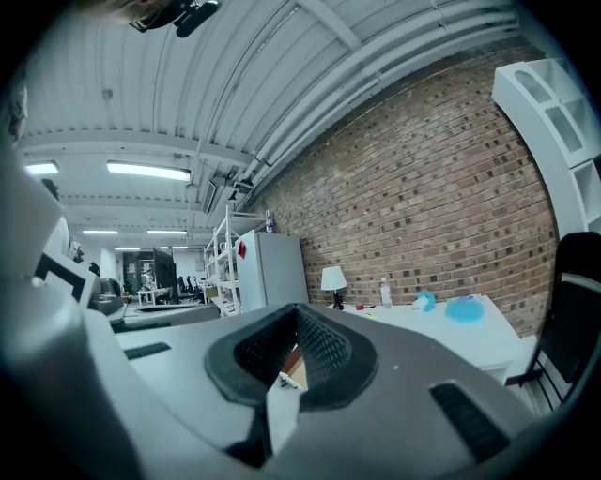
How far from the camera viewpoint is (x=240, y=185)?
7.197ft

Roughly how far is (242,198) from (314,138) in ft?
5.586

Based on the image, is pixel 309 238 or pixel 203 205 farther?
pixel 203 205

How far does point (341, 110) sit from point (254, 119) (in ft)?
3.357

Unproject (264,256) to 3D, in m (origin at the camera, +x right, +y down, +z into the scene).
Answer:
(-0.294, 0.195, 1.202)

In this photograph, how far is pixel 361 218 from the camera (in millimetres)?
1096

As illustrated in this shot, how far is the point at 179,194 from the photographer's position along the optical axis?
2.501 meters

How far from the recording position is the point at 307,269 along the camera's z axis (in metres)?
1.529

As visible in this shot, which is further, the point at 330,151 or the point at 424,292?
the point at 330,151

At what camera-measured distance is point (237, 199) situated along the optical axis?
8.505 ft

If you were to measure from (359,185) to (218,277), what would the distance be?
2.351m

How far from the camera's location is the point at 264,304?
3.530 ft

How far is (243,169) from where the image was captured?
6.519 ft

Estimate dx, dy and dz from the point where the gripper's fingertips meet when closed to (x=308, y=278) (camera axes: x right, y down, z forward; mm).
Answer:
(119, 441, 1405)

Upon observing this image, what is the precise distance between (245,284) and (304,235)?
2.645 ft

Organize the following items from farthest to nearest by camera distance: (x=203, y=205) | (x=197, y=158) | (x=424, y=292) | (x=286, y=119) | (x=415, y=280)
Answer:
(x=203, y=205) > (x=197, y=158) > (x=286, y=119) > (x=415, y=280) > (x=424, y=292)

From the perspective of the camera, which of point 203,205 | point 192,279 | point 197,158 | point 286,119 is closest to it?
point 286,119

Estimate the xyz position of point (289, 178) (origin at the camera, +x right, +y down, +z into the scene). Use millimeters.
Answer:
(-113, -735, 1805)

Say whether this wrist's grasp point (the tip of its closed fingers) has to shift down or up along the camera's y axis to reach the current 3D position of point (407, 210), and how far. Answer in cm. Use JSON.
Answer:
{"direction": "up", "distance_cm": 21.6}

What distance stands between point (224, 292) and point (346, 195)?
2949mm

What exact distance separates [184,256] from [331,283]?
4.960 m

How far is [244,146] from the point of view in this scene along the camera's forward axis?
1.812 m

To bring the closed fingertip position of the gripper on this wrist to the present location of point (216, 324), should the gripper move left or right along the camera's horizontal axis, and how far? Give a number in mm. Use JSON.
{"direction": "left", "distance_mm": 37}

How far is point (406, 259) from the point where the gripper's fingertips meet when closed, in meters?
1.048

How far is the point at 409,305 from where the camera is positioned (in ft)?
2.538

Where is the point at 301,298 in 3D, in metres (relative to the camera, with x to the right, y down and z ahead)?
(0.037, 0.651, 1.352)

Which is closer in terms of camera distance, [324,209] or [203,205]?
[324,209]
